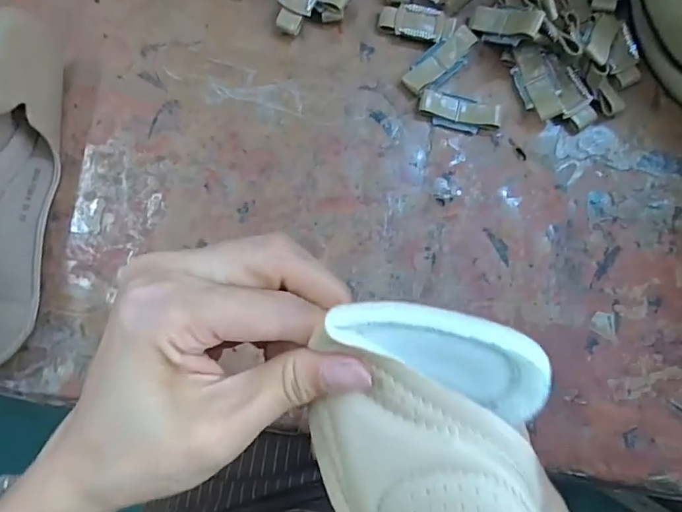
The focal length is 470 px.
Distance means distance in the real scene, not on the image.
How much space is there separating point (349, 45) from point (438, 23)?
7.5 centimetres

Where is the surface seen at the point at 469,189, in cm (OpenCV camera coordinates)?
(10.4, -5.4, 38.3)

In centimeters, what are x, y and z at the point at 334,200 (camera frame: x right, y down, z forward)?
(-0.5, -4.4, 37.4)

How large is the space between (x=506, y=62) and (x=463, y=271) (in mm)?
182

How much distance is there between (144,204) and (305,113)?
14.6cm

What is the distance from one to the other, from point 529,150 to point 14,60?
1.271ft

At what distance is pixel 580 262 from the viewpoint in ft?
1.249

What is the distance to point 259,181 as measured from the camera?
0.371m

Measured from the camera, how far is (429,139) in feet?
1.270

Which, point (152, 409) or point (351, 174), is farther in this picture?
point (351, 174)

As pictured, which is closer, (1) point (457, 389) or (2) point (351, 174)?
(1) point (457, 389)

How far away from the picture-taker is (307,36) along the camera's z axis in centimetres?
39.4

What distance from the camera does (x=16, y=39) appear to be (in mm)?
320

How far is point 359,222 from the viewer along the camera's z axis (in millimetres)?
374

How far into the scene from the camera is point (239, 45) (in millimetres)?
389

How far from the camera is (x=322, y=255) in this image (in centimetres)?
36.7

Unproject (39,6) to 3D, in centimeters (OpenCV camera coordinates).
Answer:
(-23.9, -19.8, 37.5)

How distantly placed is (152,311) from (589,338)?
0.343 metres

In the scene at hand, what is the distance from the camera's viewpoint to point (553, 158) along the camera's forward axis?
1.289 feet

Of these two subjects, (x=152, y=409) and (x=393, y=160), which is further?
(x=393, y=160)

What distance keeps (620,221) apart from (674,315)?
0.280 feet
